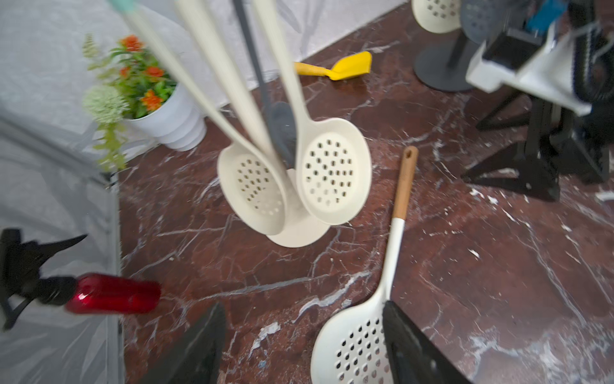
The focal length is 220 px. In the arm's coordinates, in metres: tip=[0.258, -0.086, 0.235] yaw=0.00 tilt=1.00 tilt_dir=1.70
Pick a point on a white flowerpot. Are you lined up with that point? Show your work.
White flowerpot: at (176, 123)
Going straight down, the gripper lands at: (340, 318)
Gap right in the image ≈ -0.288 m
Gap up in the image ≈ 0.315 m
Image right, in the arm's axes = (cos(yaw), sin(yaw)) = (cos(0.00), sin(0.00)) = (1.000, 0.000)
Image up, in the arm's axes = (-sin(yaw), cos(yaw)) = (0.000, 1.000)
Move = gap right × image right + gap up × image up = -0.288 × (1.000, 0.000) + 0.315 × (0.000, 1.000) = (-0.288, 0.315) m
Target = tip + move = (0.258, -0.086) + (-0.288, 0.315) = (-0.030, 0.229) m
Distance to move = √((-0.288)² + 0.315²) = 0.427 m
Lined up (within 0.02 m)? 0.427 ≥ 0.02, so no
